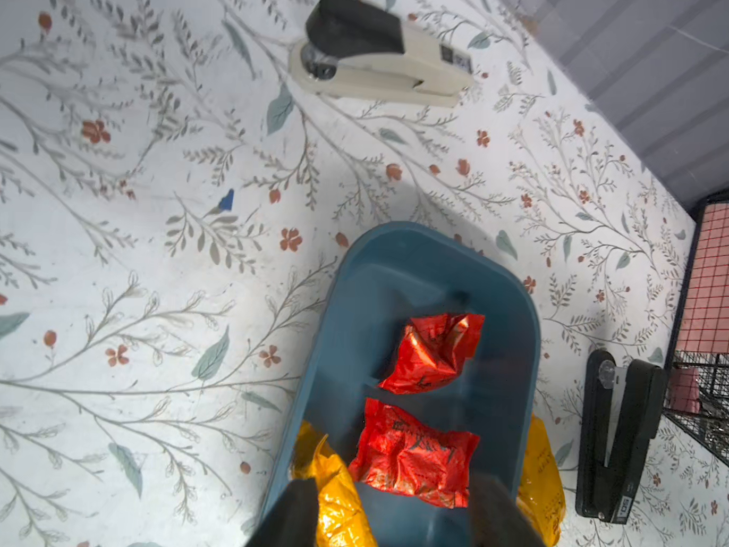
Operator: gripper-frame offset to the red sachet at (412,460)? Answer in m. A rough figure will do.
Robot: Measured from the fingertips in the tool frame, the red sachet at (412,460) lies 0.02 m to the right, 0.12 m down and 0.11 m forward.
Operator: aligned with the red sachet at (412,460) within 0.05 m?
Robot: No
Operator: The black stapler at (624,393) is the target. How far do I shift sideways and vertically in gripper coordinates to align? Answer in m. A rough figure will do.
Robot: The alignment correction needed for the black stapler at (624,393) in the tool frame is 0.23 m to the right and 0.15 m down.
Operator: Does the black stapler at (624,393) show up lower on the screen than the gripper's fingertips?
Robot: No.
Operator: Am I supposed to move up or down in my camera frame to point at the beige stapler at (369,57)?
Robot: To face the beige stapler at (369,57) head-on, the arm should shift in its camera frame up.
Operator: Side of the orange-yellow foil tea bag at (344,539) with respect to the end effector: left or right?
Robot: From the hand's current position, the orange-yellow foil tea bag at (344,539) is to the left.
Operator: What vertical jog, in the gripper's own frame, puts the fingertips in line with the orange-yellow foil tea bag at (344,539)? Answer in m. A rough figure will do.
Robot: The TCP, moving up or down in the end effector's frame to center on the orange-yellow foil tea bag at (344,539), needs to go 0.12 m down.
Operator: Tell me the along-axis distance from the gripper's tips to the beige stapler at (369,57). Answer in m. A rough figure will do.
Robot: Along the tool axis, the beige stapler at (369,57) sits beyond the tool tip by 0.24 m.
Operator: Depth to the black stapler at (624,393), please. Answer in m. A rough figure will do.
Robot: Seen from the camera, the black stapler at (624,393) lies at a depth of 0.35 m.
